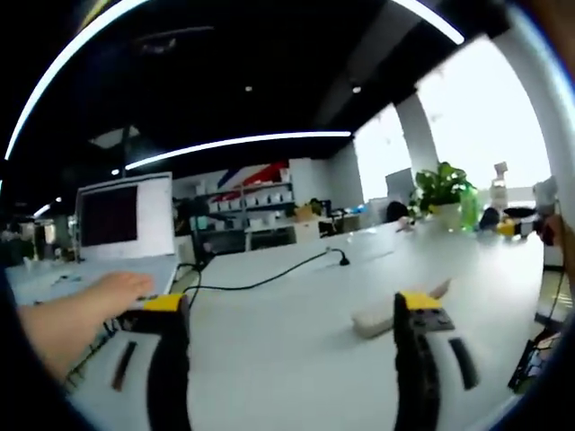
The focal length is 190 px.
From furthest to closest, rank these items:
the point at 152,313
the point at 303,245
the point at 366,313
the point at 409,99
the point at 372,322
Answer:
the point at 409,99 → the point at 303,245 → the point at 366,313 → the point at 372,322 → the point at 152,313

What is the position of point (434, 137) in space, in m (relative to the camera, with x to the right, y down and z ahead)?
(2.042, -1.078, 1.976)

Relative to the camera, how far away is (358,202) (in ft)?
14.570

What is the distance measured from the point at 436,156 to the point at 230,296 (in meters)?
2.901

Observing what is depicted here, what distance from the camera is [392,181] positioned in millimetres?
2872

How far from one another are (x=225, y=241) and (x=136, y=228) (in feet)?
15.514

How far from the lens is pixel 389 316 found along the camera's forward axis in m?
0.234

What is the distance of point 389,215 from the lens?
1680 mm

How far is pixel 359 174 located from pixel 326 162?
1.588 m

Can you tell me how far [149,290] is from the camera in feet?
0.691

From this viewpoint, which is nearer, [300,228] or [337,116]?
[300,228]

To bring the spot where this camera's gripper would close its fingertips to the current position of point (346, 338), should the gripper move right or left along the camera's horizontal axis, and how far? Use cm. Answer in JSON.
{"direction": "right", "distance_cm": 8.6}

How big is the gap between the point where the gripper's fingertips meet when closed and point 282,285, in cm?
41.7

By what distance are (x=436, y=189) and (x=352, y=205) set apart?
4.020 metres

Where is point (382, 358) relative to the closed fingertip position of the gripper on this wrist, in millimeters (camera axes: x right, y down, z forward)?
(119, 140, 44)

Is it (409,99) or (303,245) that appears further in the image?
(409,99)

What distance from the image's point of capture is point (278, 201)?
4.991 metres

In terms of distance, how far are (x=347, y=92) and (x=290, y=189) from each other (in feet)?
10.261

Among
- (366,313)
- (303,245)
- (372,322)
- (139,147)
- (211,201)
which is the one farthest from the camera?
(211,201)

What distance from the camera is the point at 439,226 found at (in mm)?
817

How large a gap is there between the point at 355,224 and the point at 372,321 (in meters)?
3.239

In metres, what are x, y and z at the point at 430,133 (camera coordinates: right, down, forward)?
(2.003, -1.150, 1.999)

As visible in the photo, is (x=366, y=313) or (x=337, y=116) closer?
(x=366, y=313)

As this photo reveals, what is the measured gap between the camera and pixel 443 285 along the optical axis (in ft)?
0.834

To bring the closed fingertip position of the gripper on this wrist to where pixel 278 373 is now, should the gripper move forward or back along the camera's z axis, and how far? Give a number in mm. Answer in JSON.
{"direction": "forward", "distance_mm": 53}

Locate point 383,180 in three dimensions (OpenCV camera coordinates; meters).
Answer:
(1.818, -0.655, 3.432)

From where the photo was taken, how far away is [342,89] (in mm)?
2473
